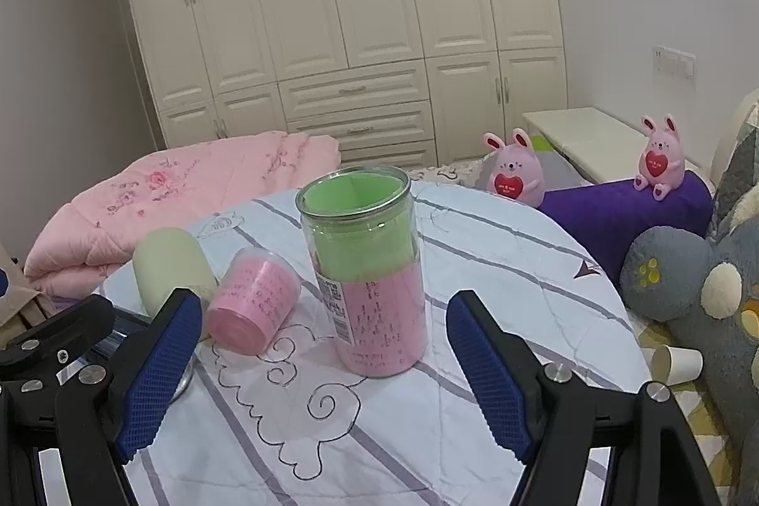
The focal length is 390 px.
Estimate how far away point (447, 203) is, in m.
0.46
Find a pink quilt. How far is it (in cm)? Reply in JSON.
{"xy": [92, 236], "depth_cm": 97.3}
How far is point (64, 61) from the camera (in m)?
2.55
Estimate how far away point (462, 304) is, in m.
0.10
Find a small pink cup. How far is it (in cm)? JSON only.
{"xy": [260, 287], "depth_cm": 29.7}
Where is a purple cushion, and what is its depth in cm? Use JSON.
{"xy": [605, 215], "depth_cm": 59.5}
